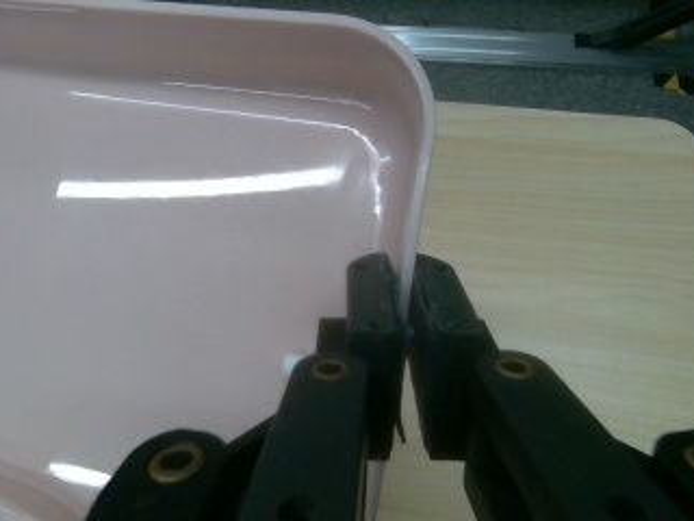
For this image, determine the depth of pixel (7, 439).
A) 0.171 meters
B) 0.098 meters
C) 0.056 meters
A
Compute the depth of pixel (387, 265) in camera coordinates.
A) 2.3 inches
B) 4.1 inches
B
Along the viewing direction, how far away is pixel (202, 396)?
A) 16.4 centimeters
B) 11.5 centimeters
A
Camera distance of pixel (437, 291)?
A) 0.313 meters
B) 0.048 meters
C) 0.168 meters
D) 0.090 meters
D
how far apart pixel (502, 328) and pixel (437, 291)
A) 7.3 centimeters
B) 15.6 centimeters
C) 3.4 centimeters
B
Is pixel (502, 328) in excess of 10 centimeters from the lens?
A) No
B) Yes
B
